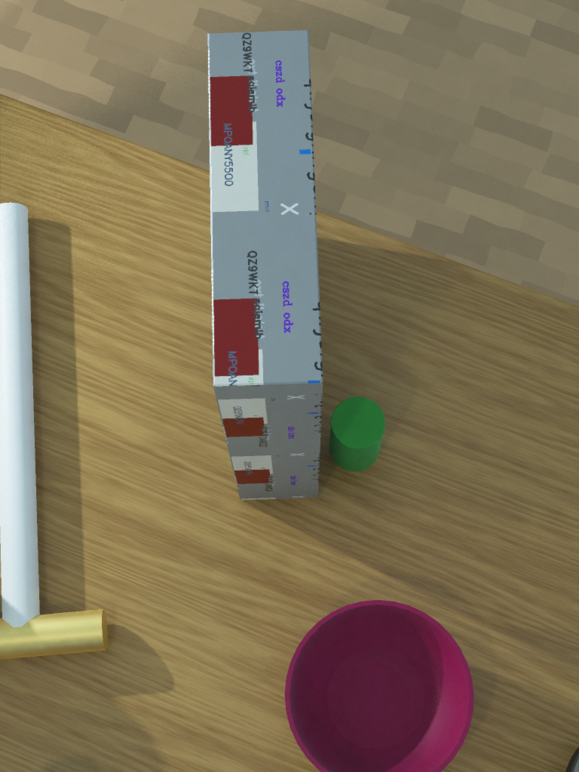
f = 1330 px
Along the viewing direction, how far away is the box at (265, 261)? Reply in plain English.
Close to 26.2 inches.
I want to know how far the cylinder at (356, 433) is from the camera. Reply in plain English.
Close to 33.7 inches.
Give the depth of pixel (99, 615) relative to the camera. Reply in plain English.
34.2 inches.
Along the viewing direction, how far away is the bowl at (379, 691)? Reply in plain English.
34.4 inches or so.
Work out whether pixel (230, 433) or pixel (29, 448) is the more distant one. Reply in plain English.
Pixel (29, 448) is further away.
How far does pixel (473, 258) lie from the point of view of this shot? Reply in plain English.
Pixel (473, 258) sits about 65.6 inches away.
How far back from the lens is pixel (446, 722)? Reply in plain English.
The depth is 33.5 inches.
